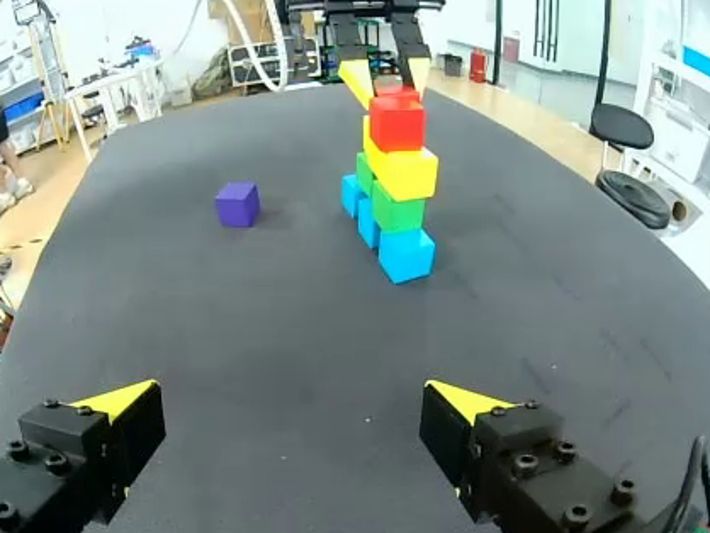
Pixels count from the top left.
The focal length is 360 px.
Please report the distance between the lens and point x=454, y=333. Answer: approx. 22.8 cm
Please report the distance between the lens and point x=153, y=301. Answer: approx. 24.2 cm
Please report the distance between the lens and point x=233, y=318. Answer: approx. 23.4 cm
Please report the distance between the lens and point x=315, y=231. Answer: approx. 31.0 cm
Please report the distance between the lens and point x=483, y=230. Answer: approx. 31.6 cm
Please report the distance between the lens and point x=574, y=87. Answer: approx. 308.7 cm
